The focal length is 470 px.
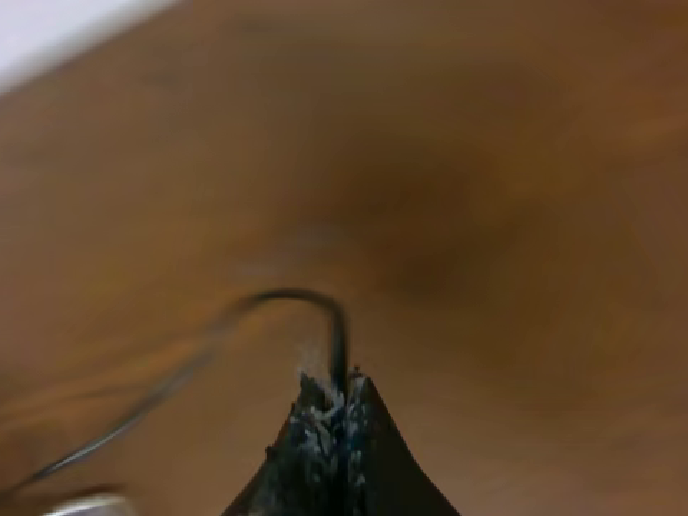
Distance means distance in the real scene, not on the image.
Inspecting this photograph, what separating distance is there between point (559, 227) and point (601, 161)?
5.7 cm

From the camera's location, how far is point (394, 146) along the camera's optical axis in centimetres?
34.2

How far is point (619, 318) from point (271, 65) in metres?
0.317

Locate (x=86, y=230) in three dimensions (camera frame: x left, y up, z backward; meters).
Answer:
(0.202, 0.022, -0.357)

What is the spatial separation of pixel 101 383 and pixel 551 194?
332mm

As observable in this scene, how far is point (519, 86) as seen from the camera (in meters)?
0.344

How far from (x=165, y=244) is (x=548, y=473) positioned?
0.291 metres

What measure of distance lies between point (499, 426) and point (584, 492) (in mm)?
53

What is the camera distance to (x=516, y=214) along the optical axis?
12.30 inches

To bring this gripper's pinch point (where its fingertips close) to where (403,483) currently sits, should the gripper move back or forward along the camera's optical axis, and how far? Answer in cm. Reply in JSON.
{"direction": "back", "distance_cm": 3.5}

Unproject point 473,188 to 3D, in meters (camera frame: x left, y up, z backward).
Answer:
(-0.089, 0.048, -0.323)

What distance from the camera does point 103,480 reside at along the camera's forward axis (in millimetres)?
292

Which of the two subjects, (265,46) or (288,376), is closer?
(288,376)

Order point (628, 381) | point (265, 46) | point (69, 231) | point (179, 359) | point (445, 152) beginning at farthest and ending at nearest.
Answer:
point (265, 46)
point (69, 231)
point (445, 152)
point (179, 359)
point (628, 381)

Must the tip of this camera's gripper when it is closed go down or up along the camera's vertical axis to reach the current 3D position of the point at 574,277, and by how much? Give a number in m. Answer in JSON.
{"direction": "up", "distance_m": 0.022}

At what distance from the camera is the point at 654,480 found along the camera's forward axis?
0.253 metres

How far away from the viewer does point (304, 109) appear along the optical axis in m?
0.365

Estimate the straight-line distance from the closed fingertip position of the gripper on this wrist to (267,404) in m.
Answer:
0.212

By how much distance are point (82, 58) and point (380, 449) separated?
1.584ft

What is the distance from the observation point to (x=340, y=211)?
33.1 cm

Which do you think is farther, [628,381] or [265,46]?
[265,46]

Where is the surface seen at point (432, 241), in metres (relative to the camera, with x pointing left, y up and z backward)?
(-0.059, 0.011, -0.314)

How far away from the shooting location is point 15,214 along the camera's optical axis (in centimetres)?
37.2

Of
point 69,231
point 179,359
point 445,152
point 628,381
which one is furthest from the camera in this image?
point 69,231

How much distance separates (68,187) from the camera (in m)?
0.373

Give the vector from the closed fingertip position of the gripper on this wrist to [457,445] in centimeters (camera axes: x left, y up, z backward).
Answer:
(-7.0, -7.4, -17.7)
